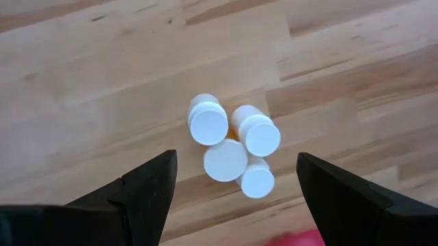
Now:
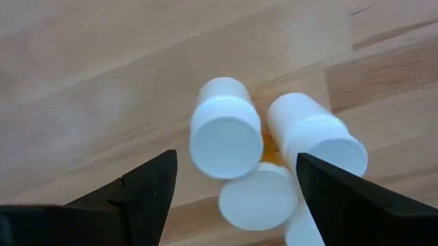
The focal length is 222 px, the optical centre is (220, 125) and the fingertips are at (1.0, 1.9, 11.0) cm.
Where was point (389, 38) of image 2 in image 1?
[299, 76]
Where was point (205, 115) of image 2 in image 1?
[199, 110]
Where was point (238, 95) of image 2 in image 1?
[215, 102]
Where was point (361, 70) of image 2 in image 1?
[285, 93]
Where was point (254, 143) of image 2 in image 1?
[224, 125]
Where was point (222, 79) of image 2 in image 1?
[204, 94]
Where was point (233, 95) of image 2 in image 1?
[212, 101]
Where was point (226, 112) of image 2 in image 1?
[210, 109]
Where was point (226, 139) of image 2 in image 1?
[209, 122]
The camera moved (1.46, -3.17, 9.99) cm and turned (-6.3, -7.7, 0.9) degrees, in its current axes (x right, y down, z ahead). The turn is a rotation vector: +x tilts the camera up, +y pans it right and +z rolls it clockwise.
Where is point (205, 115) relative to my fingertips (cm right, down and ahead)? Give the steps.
In image 1: (199, 110)
Lens distortion: small
Without the rotation = (199, 110) rotated by (6.3, 7.7, -0.9) degrees = (228, 85)
Shift in y = 85 - 115 = -30 px
Pixels from centre = 85 - 125 = -40 px
Depth = (focal length × move down - pixels from centre × move ahead) / shift = (222 × (-3.17) - (-40) × 9.99) / (-30) = (-703.74 - (-399.6)) / (-30) = -304.14 / (-30) = 10.1 cm
Right of the camera = (x - centre x) × depth / focal length = (205 - 220) × 10.1 / 222 = -0.7 cm
Down from the camera = (y - centre y) × depth / focal length = (115 - 125) × 10.1 / 222 = -0.5 cm
Offset = (right, down, depth) - fingertips = (-0.7, -0.5, 10.1) - (1.0, 1.9, 11.0) = (-1.7, -2.4, -0.9) cm
Would the fingertips close on that exact spot? no
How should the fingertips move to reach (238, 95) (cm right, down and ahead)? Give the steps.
In image 1: (215, 102)
Lens distortion: small
Without the rotation = (215, 102) rotated by (6.3, 7.7, -0.9) degrees = (245, 77)
Shift in y = 77 - 95 = -18 px
Pixels from centre = 77 - 125 = -48 px
Depth = (focal length × move down - pixels from centre × move ahead) / shift = (222 × (-3.17) - (-48) × 9.99) / (-18) = (-703.74 - (-479.52)) / (-18) = -224.22 / (-18) = 12.5 cm
Right of the camera = (x - centre x) × depth / focal length = (238 - 220) × 12.5 / 222 = 1.0 cm
Down from the camera = (y - centre y) × depth / focal length = (95 - 125) × 12.5 / 222 = -1.7 cm
Offset = (right, down, depth) - fingertips = (1.0, -1.7, 12.5) - (1.0, 1.9, 11.0) = (0.0, -3.6, 1.5) cm
Would the fingertips close on that exact spot? no
